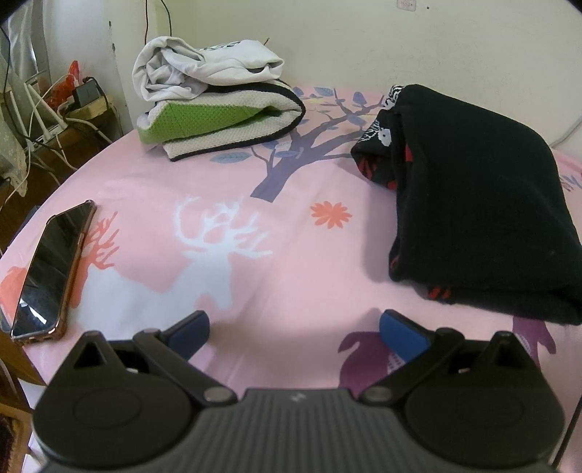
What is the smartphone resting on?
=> The edge of the bed
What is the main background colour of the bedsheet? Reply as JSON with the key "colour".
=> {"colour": "pink"}
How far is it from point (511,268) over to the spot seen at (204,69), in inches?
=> 11.6
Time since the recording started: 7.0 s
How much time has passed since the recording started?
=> 7.0 s have passed since the recording started.
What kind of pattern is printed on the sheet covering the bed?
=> Trees, deer and flowers
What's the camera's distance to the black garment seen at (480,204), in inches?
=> 5.9
